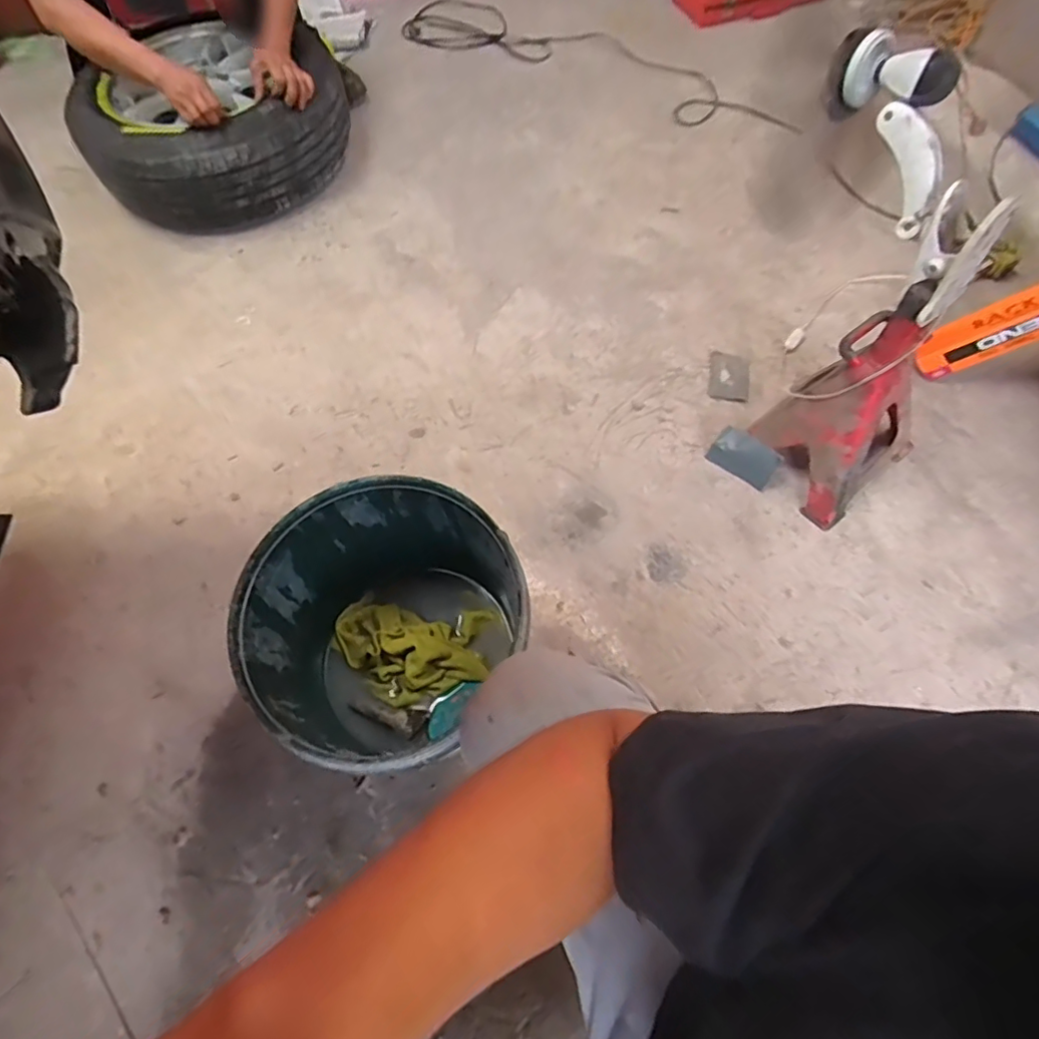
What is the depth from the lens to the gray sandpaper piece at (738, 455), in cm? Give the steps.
Edges: (715, 438), (776, 474)
Physical size parallel to the image plane ≈ 12.1 cm
Apparent size = √((776 - 715)² + (474 - 438)²) = 71 px
Focal length ≈ 570 px
Depth = focal length × physical size / apparent size = 570 × 12.1 / 71 = 97.1 cm
